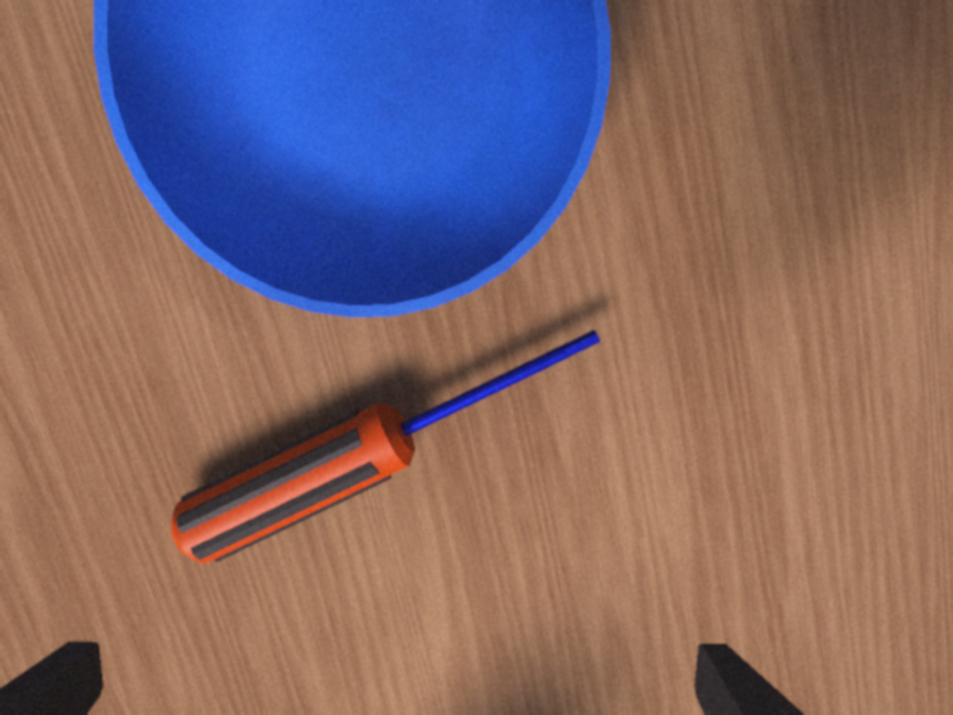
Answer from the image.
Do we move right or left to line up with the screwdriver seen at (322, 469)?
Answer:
left
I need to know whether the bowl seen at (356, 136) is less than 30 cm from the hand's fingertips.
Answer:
yep
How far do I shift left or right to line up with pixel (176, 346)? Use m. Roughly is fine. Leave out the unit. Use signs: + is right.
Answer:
-0.07
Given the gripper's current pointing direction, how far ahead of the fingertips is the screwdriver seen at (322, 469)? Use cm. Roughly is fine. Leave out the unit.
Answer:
7
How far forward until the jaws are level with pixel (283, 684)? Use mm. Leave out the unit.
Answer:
97
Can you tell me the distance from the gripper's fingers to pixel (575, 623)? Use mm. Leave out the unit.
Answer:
122
